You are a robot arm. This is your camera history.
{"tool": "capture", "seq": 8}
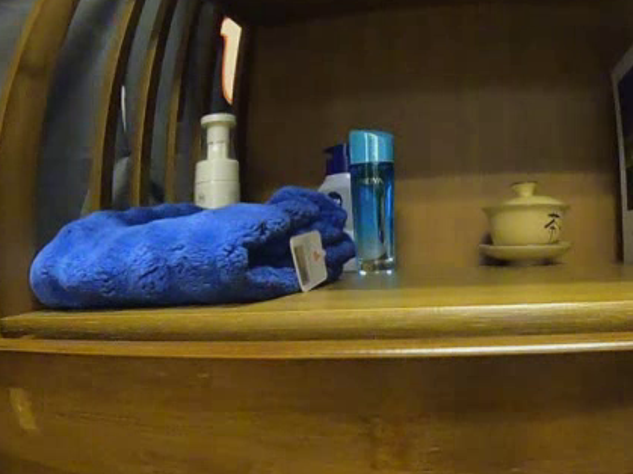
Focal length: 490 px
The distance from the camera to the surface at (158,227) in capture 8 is 25.8 cm.
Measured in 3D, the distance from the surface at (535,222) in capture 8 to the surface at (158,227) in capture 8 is 32.9 cm.
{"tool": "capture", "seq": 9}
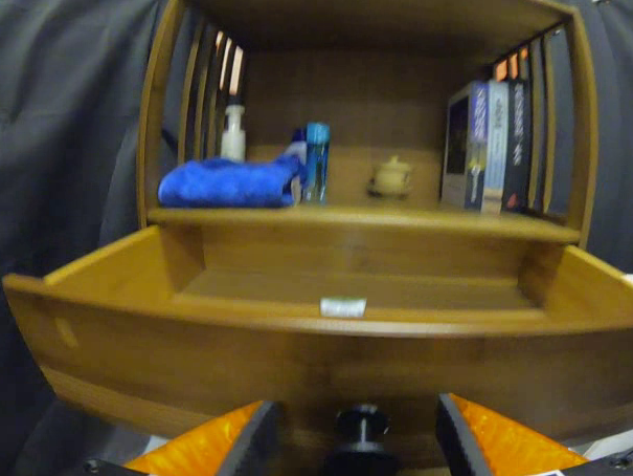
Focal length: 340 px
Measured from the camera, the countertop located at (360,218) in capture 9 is 37.1 cm away.
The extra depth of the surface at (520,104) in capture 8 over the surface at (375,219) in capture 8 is 7.4 cm.
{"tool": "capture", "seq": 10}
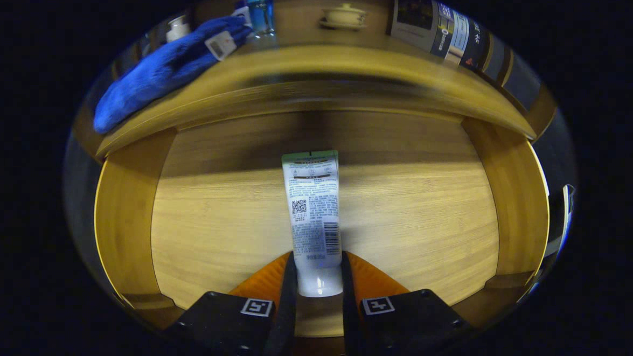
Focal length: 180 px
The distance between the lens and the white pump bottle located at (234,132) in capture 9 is 60.5 cm.
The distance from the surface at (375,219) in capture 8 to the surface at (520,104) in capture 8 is 24.6 cm.
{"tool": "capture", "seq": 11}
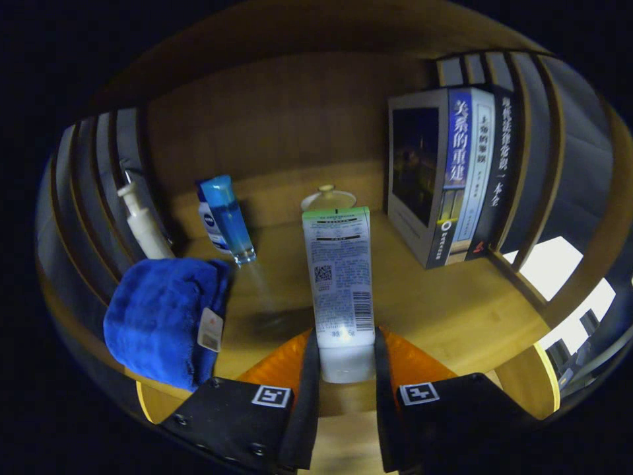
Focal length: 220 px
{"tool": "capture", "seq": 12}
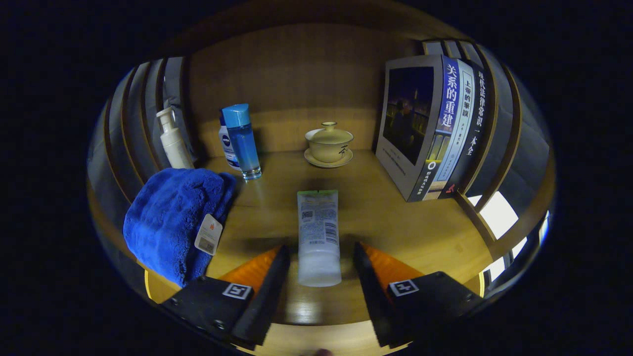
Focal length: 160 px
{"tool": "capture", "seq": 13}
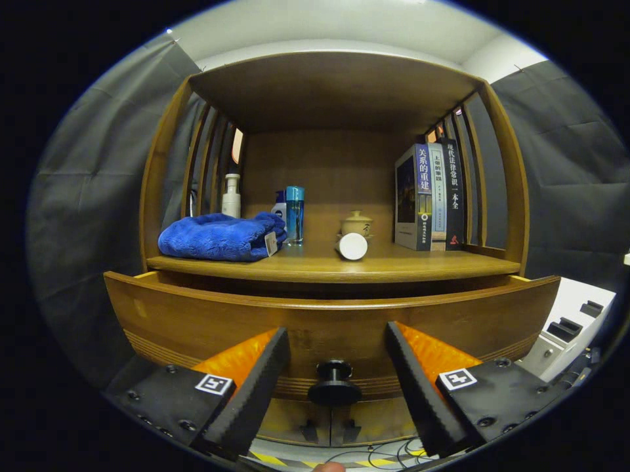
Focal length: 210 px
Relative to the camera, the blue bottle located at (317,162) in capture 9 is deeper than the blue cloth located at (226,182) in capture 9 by 20.0 cm.
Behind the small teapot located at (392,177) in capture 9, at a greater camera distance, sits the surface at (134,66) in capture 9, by 33.8 cm.
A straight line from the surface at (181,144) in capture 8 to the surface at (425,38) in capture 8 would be 31.3 cm long.
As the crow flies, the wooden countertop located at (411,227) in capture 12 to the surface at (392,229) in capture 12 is 2.9 cm.
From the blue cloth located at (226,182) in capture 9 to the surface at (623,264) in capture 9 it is 148.7 cm.
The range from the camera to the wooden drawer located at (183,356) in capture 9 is 15.0 cm.
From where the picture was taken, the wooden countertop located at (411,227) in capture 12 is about 19.4 cm away.
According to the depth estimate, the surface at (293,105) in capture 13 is 44.0 cm from the camera.
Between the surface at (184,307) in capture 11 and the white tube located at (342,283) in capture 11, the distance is 15.8 cm.
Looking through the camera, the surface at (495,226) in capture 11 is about 22.4 cm away.
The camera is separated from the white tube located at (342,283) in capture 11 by 11.9 cm.
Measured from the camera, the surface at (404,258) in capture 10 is 14.7 cm away.
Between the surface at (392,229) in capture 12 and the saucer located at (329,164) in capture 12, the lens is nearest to the surface at (392,229) in capture 12.
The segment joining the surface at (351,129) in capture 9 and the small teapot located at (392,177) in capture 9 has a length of 16.8 cm.
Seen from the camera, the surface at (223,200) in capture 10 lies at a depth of 17.3 cm.
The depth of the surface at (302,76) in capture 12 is 25.2 cm.
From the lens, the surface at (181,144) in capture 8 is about 49.3 cm away.
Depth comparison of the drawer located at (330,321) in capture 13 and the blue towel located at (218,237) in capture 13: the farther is the blue towel.
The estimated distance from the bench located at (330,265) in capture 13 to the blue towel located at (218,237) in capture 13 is 14.8 cm.
